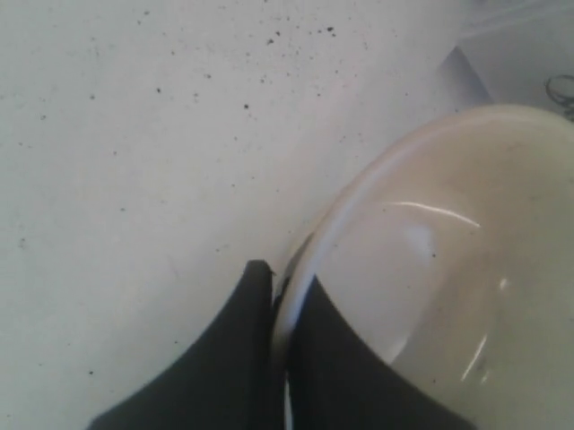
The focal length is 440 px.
### Depth estimate for the cream bowl at 448,260, please. Give it in cm. No need to be exact. Use a full sentence.
The distance between the lens and the cream bowl at 448,260 is 16 cm.

### What depth does the camera see the spot at pixel 83,270 at, in cm? No need to be exact. Use a full sentence.
Relative to the camera, the spot at pixel 83,270 sits at a depth of 14 cm.

### what's the real distance the cream bowl at 448,260 to the spot at pixel 213,267
Give it in cm. No need to be exact. Use a full sentence.
In the real scene, the cream bowl at 448,260 and the spot at pixel 213,267 are separated by 8 cm, point to point.

### The spot at pixel 276,241 — depth, in cm? No need to be exact. Use a full sentence.
Looking through the camera, the spot at pixel 276,241 is about 16 cm away.

### Now find how far the spot at pixel 276,241 is from the spot at pixel 515,417. Give it in cm. No need to be exact. Reply in plain English.
Straight-line distance, the spot at pixel 515,417 to the spot at pixel 276,241: 10 cm.

### Depth-wise, which is further back, the spot at pixel 515,417 or the spot at pixel 546,45? Use a full sentence.
Comparing the spot at pixel 546,45 and the spot at pixel 515,417, the more distant object is the spot at pixel 515,417.

